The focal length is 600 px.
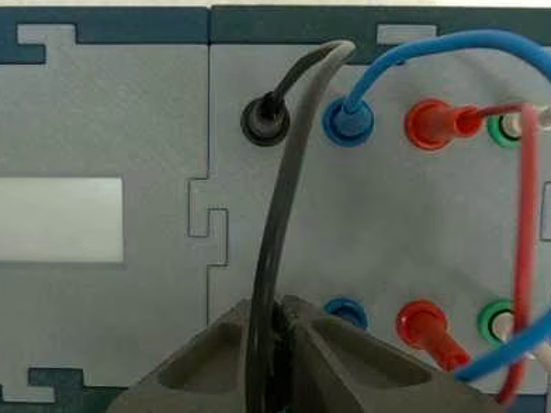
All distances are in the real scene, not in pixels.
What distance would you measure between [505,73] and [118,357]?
13.7 centimetres

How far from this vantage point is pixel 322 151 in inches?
6.67

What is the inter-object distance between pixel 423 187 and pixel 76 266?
10.2 centimetres

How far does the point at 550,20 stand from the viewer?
169 millimetres

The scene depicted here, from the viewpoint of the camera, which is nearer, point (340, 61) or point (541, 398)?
point (340, 61)

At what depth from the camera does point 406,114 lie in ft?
0.553

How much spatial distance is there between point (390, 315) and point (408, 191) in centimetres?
3.6

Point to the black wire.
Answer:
[273,236]

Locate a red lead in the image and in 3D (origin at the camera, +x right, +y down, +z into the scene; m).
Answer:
[527,231], at (0.071, 0.007, 0.173)

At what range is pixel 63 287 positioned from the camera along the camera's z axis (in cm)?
17.2

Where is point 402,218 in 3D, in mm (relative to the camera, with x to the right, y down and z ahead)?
(36, 3, 172)

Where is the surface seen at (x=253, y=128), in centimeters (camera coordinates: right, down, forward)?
(-0.6, -2.1, 16.6)

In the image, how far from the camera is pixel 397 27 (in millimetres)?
167

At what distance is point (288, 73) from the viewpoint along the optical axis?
6.42 inches

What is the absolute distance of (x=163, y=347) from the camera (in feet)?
0.573

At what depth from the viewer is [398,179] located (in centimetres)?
17.1

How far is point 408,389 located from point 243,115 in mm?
98
